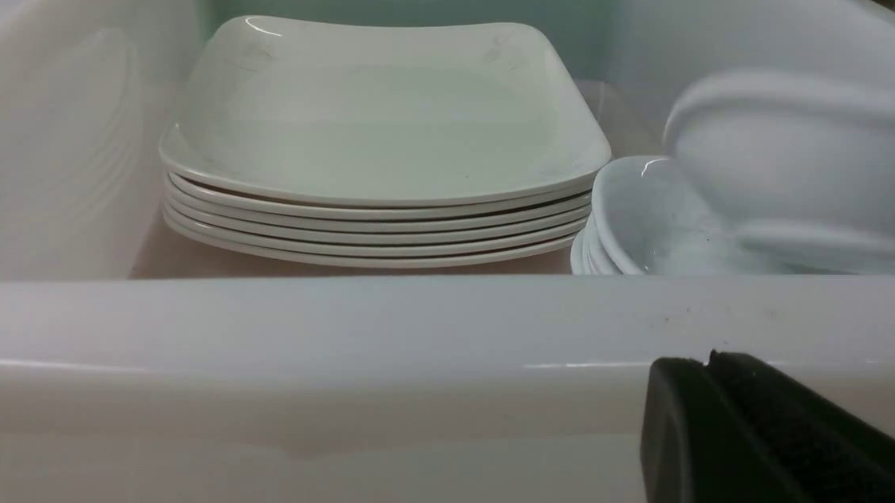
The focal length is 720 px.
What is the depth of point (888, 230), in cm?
28.7
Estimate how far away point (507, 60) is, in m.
0.50
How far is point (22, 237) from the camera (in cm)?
27.7
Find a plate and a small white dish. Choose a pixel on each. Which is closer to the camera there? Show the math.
Plate: at (341, 115), depth ~ 44.6 cm
Small white dish: at (256, 205), depth ~ 33.9 cm
Depths: 33.9 < 44.6
Closer to the camera: small white dish
